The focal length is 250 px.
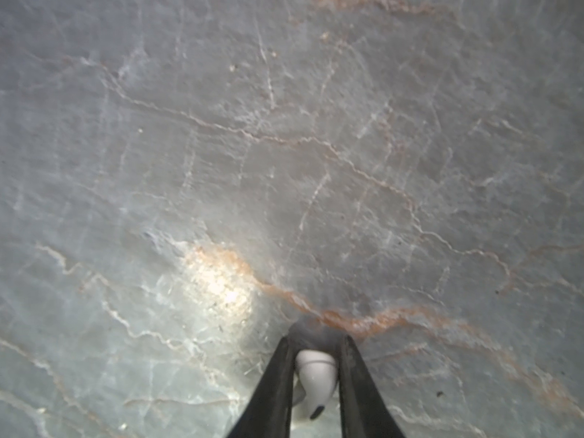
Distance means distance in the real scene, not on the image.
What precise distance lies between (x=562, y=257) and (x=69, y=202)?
0.613ft

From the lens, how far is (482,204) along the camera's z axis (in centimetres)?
8.4

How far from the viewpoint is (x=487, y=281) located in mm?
88

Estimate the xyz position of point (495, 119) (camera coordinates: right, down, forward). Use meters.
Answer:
(0.073, -0.033, 0.080)

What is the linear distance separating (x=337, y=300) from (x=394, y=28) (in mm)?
94

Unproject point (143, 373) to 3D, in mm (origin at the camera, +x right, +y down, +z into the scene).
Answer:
(-59, 58, 107)

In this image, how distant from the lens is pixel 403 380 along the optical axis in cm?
9.6

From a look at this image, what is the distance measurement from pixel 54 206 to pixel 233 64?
0.275 ft

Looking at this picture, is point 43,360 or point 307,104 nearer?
point 307,104

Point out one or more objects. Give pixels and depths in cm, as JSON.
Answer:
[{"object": "white earbud", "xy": [315, 379], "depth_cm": 9.4}]

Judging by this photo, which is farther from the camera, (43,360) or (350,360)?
(43,360)

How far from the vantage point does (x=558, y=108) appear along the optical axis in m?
0.077

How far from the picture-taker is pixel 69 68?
94 millimetres

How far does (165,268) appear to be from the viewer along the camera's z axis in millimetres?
100

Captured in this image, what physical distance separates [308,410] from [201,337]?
4.9 centimetres

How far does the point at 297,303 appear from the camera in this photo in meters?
0.097

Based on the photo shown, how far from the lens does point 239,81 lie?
8.8cm
